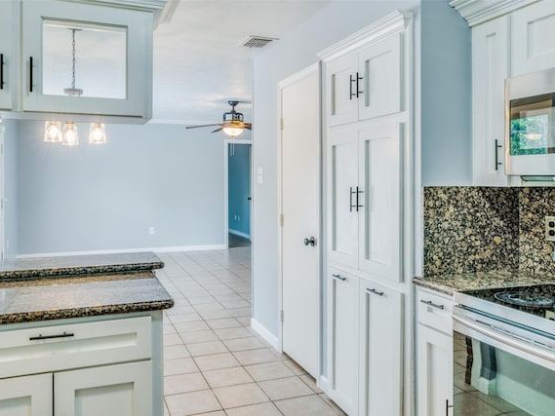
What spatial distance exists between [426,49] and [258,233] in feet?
7.75

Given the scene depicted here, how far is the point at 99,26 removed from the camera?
2.08 m

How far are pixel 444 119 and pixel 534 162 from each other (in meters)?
0.43

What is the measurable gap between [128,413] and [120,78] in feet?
4.59

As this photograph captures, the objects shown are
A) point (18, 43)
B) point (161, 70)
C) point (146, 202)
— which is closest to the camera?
point (18, 43)

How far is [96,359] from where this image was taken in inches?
69.0

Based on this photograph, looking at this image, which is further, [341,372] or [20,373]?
[341,372]

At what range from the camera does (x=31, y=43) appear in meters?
1.96

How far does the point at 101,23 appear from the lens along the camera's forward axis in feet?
6.82

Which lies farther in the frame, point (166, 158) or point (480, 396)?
point (166, 158)

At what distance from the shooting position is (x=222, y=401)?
2.86m

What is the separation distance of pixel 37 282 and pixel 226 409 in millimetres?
1300

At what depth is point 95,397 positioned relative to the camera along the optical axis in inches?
69.5

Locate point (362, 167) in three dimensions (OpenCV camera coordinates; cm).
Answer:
(44, -21, 249)

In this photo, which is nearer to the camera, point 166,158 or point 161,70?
point 161,70

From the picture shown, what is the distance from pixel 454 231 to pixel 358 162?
1.97 ft

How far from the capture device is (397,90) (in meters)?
2.21

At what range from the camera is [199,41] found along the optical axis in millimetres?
3804

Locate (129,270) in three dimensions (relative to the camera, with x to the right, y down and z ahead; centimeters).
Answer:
(-75, 32, 240)

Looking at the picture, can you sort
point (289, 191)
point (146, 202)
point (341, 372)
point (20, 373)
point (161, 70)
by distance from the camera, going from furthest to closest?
point (146, 202) → point (161, 70) → point (289, 191) → point (341, 372) → point (20, 373)

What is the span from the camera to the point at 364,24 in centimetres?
255

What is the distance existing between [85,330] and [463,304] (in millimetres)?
1437

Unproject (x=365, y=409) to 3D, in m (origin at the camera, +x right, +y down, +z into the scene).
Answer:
(0.46, 1.05, 2.49)
